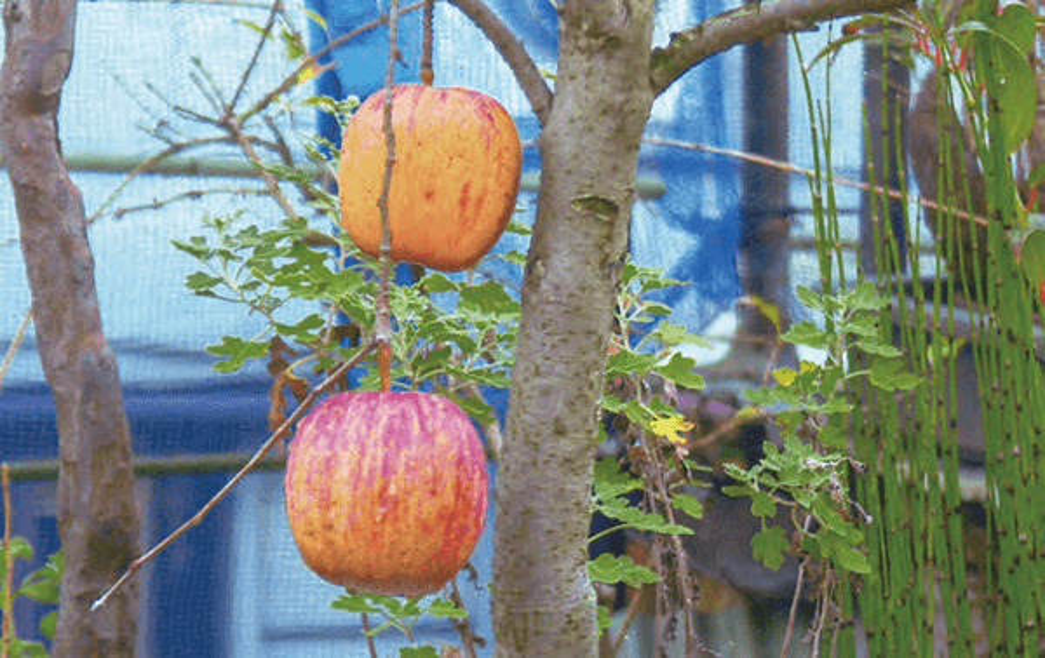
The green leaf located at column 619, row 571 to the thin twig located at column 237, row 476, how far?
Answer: 37.5 centimetres
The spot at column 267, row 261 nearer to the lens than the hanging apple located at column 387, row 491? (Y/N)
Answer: N
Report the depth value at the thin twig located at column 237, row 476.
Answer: 58.9 centimetres
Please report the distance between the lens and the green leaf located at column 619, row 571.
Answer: 91.6 centimetres
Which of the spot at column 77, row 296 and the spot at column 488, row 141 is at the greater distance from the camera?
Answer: The spot at column 77, row 296
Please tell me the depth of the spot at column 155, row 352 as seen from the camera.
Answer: 109.6 centimetres
